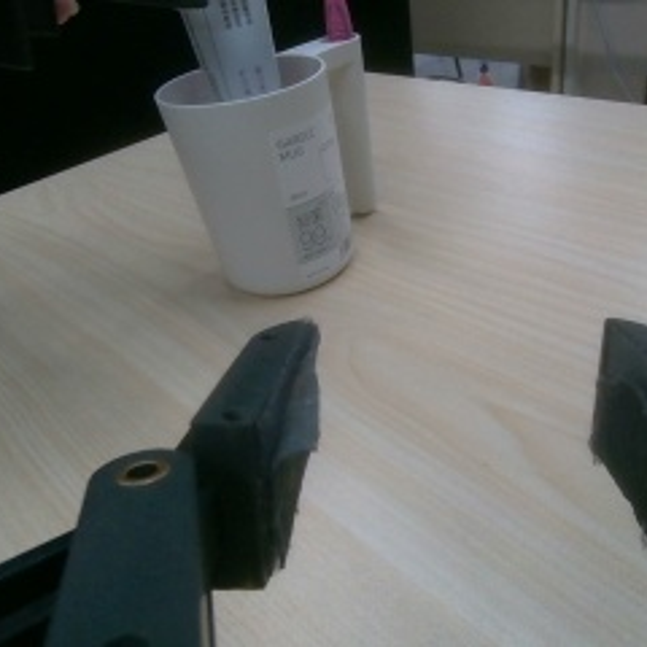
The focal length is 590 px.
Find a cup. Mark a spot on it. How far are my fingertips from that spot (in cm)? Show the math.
Where the fingertips would meet: pixel (449, 357), depth ≈ 11.2 cm
Cup: pixel (270, 176), depth ≈ 24.8 cm
Forward = object depth - fingertip depth = 24.8 - 11.2 = 13.6 cm
Right of the fingertips ≈ -6.5 cm
Down from the fingertips ≈ -6.9 cm
Distance = √(forward² + right² + down²) = √(13.6² + (-6.5)² + (-6.9)²) = 16.6 cm
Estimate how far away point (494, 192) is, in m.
0.356
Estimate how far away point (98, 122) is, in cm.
76.1
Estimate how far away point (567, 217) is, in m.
0.322
